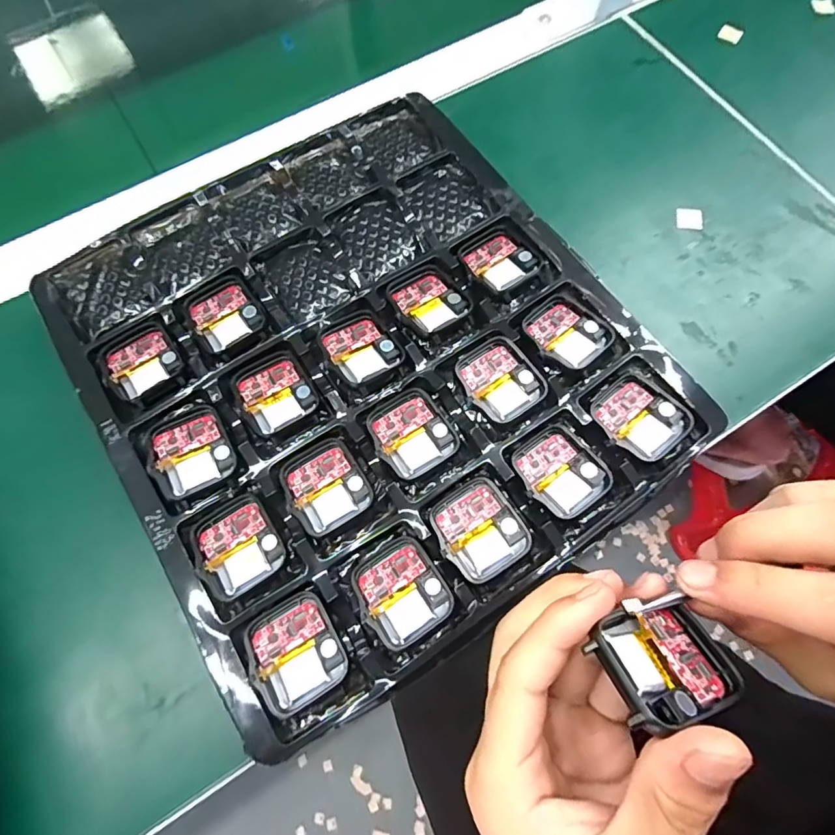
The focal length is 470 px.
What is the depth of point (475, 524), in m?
0.22
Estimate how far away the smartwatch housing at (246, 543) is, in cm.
22.2
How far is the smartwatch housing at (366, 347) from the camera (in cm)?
25.1
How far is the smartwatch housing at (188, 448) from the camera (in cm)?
23.5
